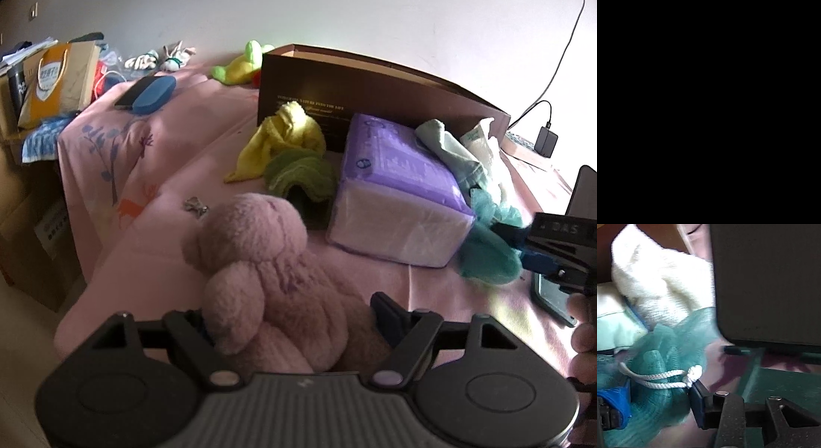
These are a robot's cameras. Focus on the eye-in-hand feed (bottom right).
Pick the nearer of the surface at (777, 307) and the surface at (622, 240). the surface at (777, 307)
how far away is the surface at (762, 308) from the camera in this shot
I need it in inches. roughly 4.1 inches
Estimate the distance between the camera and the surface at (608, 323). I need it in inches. roughly 6.6 inches
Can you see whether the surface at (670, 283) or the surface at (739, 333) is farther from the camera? the surface at (670, 283)
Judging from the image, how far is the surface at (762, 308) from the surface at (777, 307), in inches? roughly 0.3 inches
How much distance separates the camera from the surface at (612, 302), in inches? roughly 7.4 inches
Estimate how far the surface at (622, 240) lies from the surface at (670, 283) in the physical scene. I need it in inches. roughly 2.5 inches
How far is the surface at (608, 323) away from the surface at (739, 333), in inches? roughly 4.1 inches
